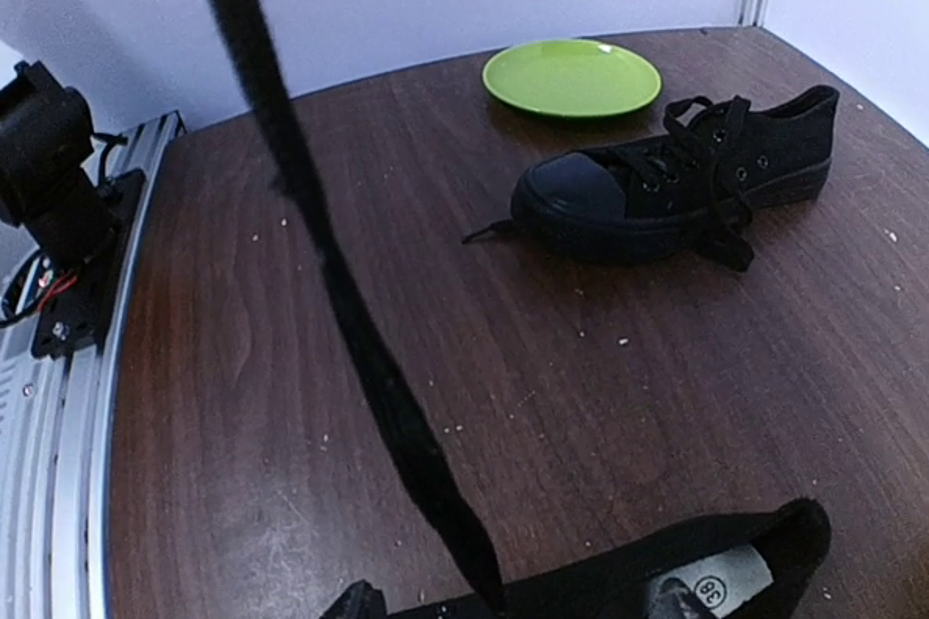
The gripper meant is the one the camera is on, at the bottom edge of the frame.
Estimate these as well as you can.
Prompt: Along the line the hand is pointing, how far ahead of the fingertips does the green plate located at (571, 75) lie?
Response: ~0.422 meters

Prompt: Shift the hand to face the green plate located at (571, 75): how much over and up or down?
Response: Right 0.053 meters / up 0.115 meters

